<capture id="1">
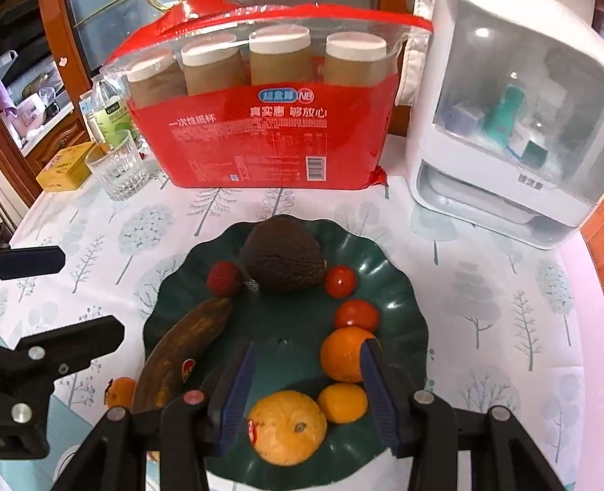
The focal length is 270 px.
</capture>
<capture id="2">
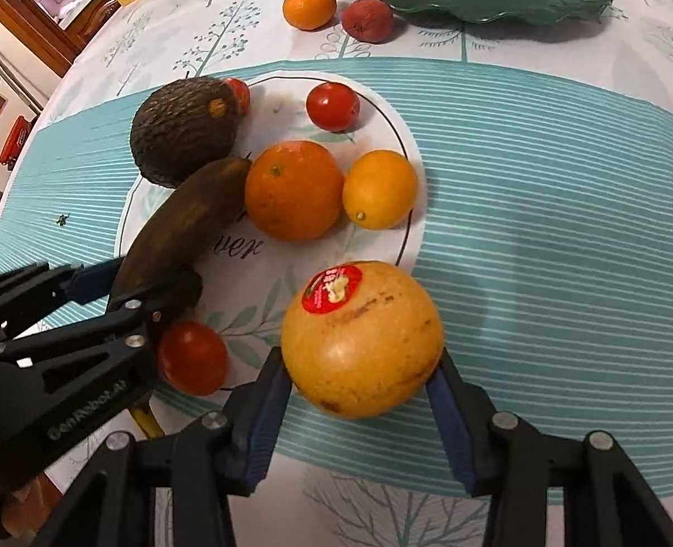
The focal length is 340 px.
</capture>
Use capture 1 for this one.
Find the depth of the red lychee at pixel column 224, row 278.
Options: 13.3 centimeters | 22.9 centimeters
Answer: 22.9 centimeters
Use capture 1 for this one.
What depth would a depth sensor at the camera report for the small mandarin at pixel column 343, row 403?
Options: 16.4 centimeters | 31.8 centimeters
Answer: 16.4 centimeters
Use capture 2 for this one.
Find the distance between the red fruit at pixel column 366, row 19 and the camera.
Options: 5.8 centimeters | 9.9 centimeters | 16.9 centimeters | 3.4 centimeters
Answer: 16.9 centimeters
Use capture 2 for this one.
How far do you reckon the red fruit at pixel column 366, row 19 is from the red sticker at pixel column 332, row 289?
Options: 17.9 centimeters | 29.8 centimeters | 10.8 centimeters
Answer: 17.9 centimeters
